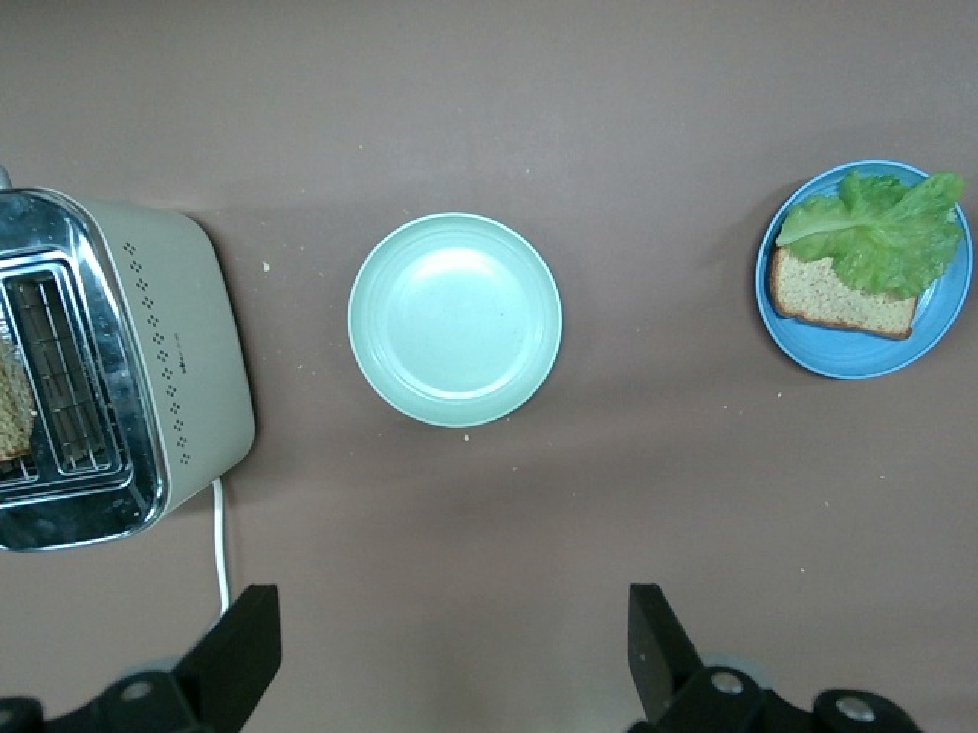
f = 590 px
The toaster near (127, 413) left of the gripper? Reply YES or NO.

YES.

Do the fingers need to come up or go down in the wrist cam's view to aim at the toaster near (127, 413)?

Up.

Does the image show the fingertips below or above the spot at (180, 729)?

Above.

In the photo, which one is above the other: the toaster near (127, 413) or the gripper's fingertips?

The toaster near (127, 413).

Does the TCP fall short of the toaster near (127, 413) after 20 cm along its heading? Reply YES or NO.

YES.

